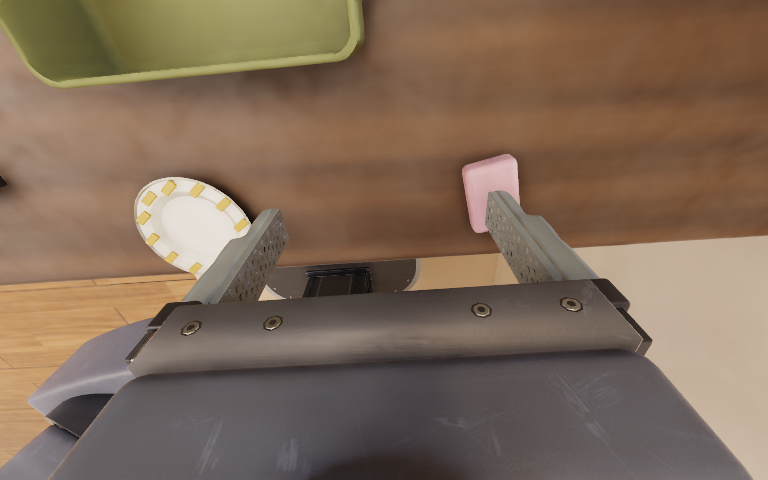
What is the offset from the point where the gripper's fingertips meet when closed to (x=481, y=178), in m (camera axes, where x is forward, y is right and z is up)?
(0.007, 0.056, 0.022)

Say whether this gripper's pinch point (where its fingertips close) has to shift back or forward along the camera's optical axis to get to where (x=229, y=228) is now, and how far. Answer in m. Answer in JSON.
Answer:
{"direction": "forward", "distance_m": 0.037}

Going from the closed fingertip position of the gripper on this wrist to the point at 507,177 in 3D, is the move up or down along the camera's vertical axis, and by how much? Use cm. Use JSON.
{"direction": "up", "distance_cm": 2.3}

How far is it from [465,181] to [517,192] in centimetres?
3.2

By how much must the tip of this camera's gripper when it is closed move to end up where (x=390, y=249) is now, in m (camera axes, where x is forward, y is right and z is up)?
(0.052, 0.005, -0.020)

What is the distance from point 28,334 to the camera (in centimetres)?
141.5

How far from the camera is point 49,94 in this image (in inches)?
6.31

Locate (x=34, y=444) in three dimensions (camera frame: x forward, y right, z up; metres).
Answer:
(0.278, -0.328, -0.192)

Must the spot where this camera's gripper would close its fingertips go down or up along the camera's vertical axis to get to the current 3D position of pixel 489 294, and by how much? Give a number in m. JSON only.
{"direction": "down", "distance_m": 0.027}

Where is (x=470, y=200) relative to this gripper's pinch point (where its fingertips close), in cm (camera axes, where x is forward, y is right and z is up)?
(1.6, 5.3, 1.1)

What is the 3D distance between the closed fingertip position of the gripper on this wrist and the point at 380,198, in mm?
33

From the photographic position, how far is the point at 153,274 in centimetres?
23.0

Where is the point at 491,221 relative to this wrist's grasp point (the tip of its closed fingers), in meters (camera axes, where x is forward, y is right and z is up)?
(-0.010, 0.056, -0.004)

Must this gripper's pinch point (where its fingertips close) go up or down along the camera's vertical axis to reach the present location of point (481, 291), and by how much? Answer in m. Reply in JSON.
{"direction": "down", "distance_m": 0.026}

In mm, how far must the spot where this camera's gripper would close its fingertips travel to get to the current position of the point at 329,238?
62

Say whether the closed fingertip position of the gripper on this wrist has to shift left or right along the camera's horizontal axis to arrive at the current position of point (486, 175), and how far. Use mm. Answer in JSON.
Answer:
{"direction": "right", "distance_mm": 59}

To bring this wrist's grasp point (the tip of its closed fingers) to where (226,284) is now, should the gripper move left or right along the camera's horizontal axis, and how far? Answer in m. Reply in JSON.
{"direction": "left", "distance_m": 0.058}

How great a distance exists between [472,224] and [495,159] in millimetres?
42

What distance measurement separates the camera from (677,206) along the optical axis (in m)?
0.195

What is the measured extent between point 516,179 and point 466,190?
0.093ft
